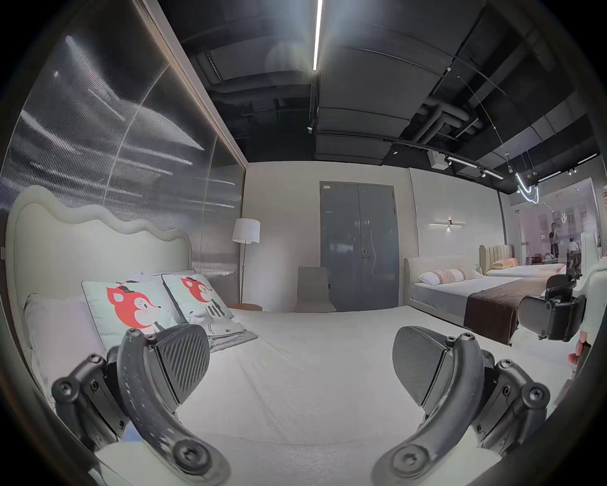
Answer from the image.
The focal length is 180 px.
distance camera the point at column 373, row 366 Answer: 0.56 meters
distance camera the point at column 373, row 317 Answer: 1.17 meters
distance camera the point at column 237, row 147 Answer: 2.50 meters
